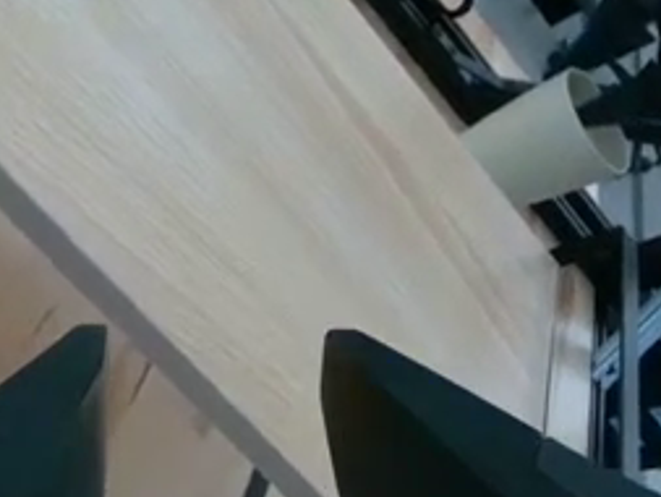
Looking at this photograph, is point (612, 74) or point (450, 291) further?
point (612, 74)

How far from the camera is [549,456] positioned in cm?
7.7

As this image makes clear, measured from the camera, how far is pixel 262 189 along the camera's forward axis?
0.853 feet

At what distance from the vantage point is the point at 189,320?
217mm

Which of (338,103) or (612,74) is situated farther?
(612,74)

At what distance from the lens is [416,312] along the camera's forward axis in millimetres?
304

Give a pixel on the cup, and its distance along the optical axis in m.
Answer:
[552, 137], 0.588 m

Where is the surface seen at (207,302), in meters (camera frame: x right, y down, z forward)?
(-0.033, 0.014, 0.224)

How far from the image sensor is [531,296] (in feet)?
1.246

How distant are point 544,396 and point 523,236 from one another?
0.074 metres

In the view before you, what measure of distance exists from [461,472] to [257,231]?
181 millimetres

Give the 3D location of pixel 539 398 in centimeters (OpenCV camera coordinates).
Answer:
(7.7, 5.7, 35.2)

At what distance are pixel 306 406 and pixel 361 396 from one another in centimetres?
15.0

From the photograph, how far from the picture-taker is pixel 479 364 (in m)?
0.324

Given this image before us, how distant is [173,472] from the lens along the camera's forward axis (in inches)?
15.04

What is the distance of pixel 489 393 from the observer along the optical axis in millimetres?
321

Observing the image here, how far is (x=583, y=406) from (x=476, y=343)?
441mm

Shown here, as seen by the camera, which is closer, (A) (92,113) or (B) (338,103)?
(A) (92,113)
